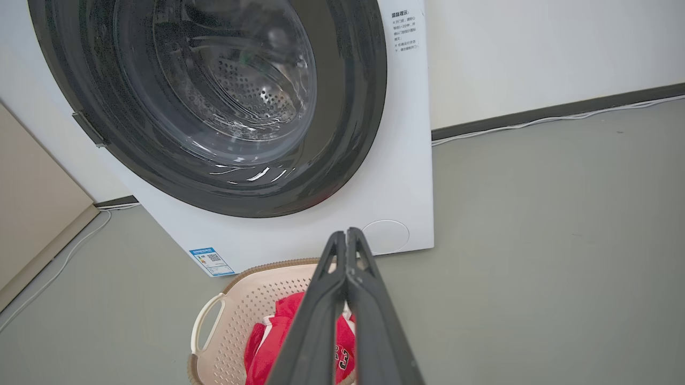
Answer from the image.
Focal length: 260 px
| depth reading for the basket located at (241, 299) | 574 mm |
| larger camera distance pixel (618, 232) or pixel (535, 191) | Pixel (535, 191) |
| depth to pixel (85, 32) | 357 mm |
| the basket located at (241, 299) to pixel (126, 256) straight line | 784 mm |
